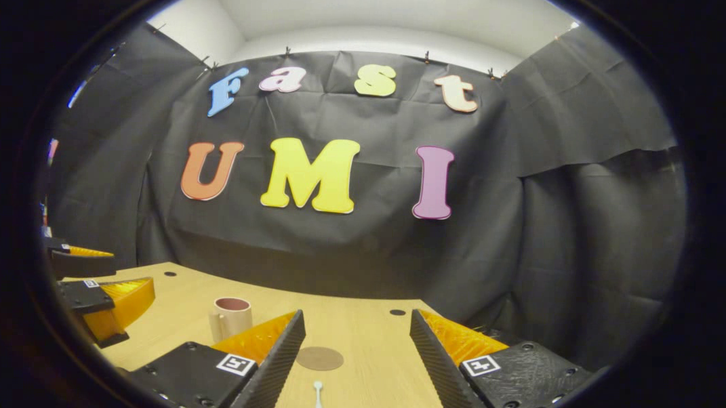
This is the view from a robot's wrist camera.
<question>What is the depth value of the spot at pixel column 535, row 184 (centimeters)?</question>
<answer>It's 65.8 centimeters away.</answer>
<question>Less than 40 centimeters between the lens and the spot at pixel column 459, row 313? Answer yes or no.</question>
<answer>no</answer>
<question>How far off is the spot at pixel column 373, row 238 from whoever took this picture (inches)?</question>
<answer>Roughly 29.5 inches.</answer>
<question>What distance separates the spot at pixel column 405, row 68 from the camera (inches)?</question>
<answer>About 35.8 inches from the camera.</answer>
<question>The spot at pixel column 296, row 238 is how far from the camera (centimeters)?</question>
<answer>About 73.8 centimeters.</answer>
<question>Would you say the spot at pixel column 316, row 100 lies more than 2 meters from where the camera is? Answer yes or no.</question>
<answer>no</answer>
